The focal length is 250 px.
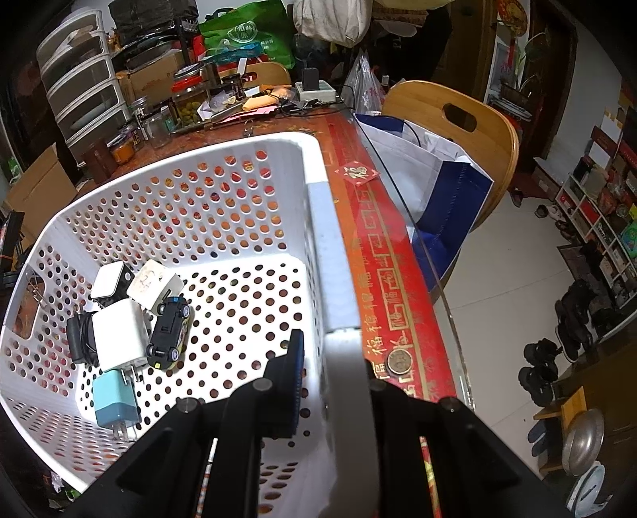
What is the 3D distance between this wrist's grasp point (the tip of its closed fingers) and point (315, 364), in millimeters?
58

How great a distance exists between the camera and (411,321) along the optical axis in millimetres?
201

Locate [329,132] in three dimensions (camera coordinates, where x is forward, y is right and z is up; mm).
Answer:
(422, 29, 276)

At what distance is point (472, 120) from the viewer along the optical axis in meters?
0.386

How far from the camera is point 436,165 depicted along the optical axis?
37.9cm

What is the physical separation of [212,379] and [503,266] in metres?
1.481

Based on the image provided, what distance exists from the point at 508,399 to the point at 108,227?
4.336ft

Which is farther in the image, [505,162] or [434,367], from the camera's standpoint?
[505,162]

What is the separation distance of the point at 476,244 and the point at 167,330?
4.838 ft

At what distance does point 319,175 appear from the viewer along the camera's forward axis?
115 millimetres

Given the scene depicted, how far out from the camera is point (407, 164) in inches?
16.51

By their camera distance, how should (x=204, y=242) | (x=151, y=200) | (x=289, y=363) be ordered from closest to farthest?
(x=289, y=363) < (x=151, y=200) < (x=204, y=242)

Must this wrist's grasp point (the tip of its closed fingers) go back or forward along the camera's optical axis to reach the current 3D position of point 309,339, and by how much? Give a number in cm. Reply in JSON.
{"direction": "forward", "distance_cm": 6.1}

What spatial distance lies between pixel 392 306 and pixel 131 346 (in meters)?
0.231

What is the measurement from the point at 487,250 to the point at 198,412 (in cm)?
151.8

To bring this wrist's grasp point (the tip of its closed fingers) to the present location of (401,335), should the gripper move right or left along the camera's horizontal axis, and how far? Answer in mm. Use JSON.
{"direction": "right", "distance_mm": 72}

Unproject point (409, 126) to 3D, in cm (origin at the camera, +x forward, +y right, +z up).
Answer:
(48.5, 22.9, 35.9)

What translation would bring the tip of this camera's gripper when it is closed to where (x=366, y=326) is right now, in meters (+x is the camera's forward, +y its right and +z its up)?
(0.071, 0.042, -0.008)

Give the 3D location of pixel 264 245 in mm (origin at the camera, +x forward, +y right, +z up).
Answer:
(224, -47, 27)

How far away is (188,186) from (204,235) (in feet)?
0.172

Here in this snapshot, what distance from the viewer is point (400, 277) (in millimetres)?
227

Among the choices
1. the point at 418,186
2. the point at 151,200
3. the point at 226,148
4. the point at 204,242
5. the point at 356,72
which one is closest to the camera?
the point at 226,148

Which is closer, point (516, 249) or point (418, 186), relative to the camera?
point (418, 186)

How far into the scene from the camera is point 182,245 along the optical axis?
0.215 metres

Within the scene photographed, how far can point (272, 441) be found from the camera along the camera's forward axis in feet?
0.477

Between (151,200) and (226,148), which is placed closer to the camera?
(226,148)

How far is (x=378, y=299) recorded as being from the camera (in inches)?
8.44
